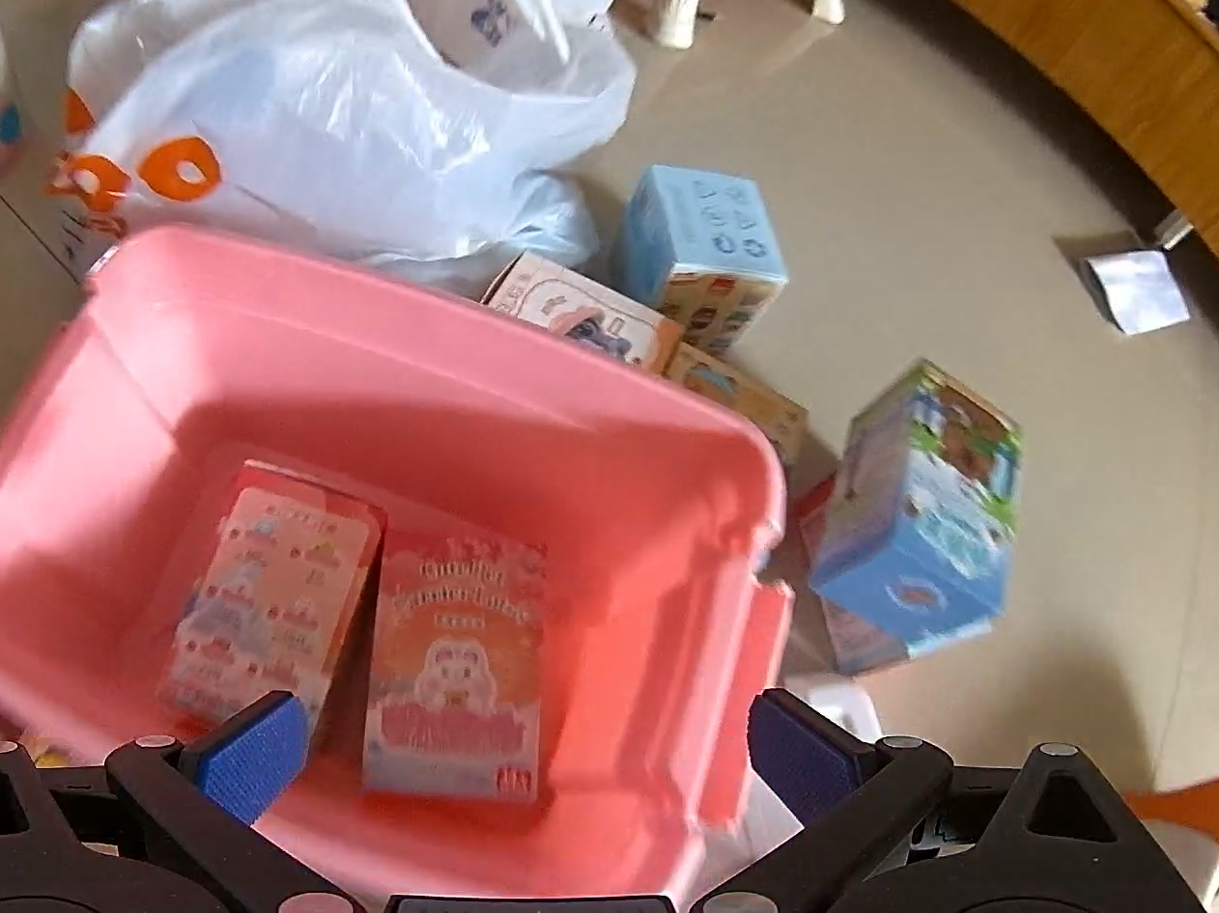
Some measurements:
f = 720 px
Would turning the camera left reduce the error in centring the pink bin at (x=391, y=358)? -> yes
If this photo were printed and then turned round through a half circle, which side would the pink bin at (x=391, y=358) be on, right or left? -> right
